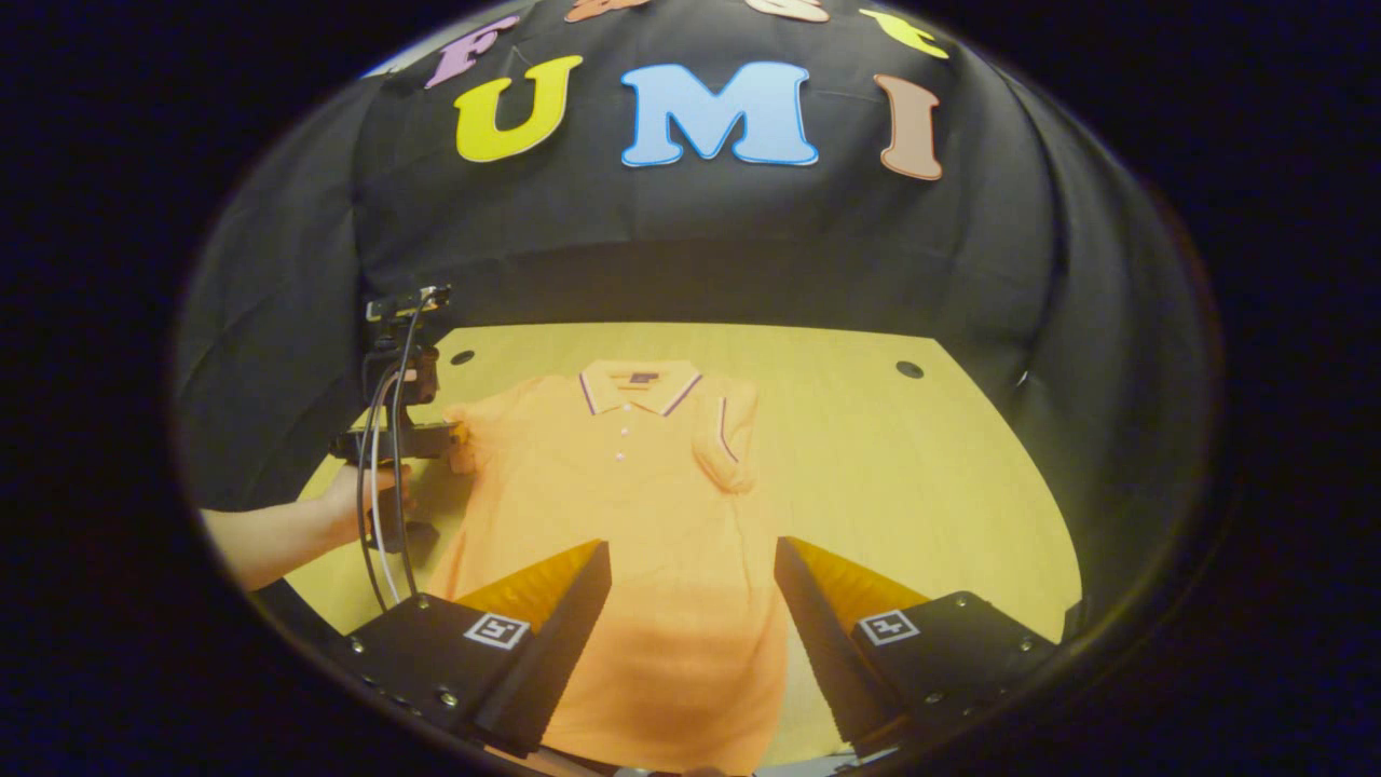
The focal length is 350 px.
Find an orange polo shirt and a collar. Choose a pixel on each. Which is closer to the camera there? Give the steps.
Orange polo shirt: at (606, 454), depth ≈ 35.3 cm
Collar: at (678, 376), depth ≈ 46.4 cm
Comparison: 35.3 < 46.4
Closer to the camera: orange polo shirt
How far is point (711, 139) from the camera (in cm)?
42.6
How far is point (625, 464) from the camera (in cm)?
34.2
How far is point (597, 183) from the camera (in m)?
0.486
